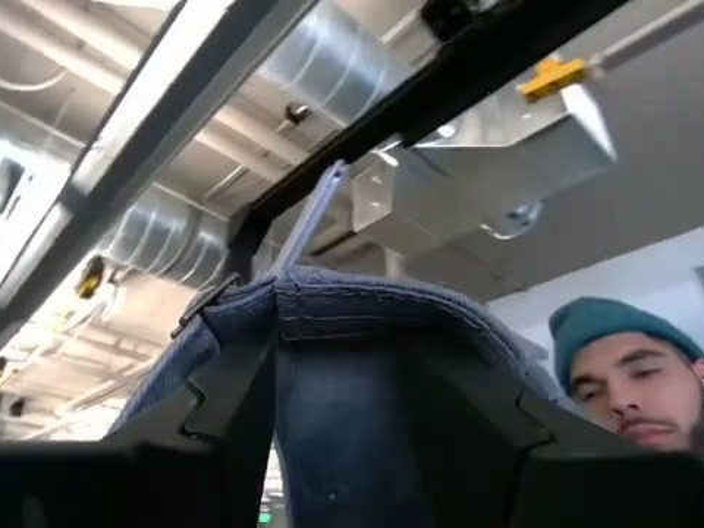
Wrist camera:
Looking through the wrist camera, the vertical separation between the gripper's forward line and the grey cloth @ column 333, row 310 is 1.5 cm up.
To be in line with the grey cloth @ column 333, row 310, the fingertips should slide 0.4 cm left.
